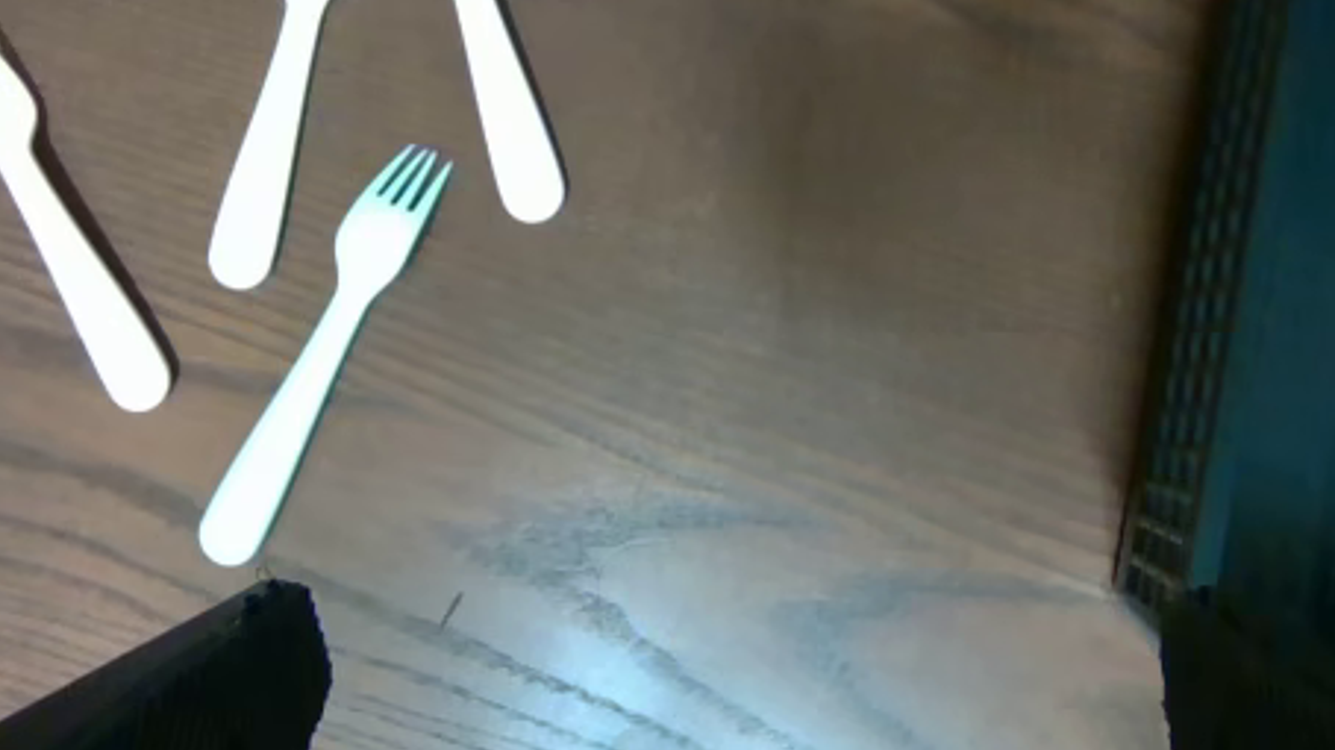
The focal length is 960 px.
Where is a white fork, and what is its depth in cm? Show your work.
Position in the image: (386, 219)
Opposite edges: (215, 561), (422, 148)
Apparent size = sqrt((422 - 215)**2 + (561 - 148)**2) = 462 px
Physical size ~ 16.0 cm
Distance from the camera = focal length * physical size / apparent size = 960 * 16.0 / 462 = 33.2 cm
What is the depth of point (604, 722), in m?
0.322
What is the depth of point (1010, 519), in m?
0.322
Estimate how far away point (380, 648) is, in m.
0.327
